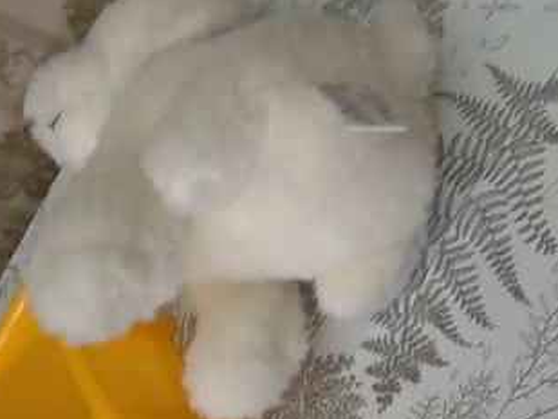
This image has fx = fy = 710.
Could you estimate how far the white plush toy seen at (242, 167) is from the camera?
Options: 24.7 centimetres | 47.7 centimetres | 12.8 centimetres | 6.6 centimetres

24.7 centimetres

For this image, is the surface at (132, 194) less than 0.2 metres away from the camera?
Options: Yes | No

No

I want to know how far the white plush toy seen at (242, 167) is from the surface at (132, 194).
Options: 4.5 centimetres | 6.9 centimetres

4.5 centimetres

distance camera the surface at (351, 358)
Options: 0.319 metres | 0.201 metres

0.319 metres

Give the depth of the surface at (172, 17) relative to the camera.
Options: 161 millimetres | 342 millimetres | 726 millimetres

342 millimetres

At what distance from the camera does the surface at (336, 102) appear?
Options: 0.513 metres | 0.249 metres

0.249 metres

